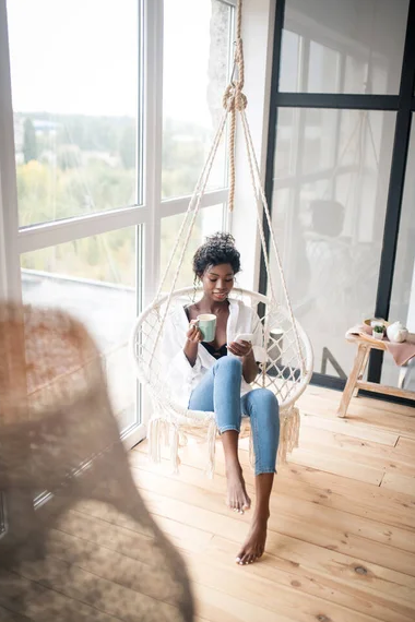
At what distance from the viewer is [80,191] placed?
5.42 ft

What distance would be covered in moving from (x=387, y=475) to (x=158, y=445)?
0.91m

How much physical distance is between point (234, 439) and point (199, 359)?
0.39m

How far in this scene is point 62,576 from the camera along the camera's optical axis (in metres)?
0.23

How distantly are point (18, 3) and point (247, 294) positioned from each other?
50.8 inches

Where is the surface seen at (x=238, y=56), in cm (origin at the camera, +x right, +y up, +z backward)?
(9, 77, -180)

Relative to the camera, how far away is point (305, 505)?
2009 mm

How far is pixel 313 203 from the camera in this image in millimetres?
2860

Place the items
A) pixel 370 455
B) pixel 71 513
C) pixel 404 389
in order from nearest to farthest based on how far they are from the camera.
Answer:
pixel 71 513
pixel 370 455
pixel 404 389

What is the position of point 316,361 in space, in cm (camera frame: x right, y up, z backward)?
(54, -25, -298)

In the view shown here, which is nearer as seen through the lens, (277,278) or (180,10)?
(180,10)

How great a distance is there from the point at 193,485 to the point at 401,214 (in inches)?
58.2

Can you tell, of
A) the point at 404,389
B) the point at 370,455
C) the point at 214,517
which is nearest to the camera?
the point at 214,517

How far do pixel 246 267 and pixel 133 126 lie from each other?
1.11 meters

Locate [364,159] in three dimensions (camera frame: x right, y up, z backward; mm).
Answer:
(705, 680, -2696)

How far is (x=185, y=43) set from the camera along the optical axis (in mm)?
2323

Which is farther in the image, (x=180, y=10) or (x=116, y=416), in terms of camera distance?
(x=180, y=10)

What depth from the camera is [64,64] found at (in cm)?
157

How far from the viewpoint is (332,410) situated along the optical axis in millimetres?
2693

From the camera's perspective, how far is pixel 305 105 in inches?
108

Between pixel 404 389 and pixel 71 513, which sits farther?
pixel 404 389

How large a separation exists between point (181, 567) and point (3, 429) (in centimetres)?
10

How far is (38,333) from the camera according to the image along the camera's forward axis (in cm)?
25
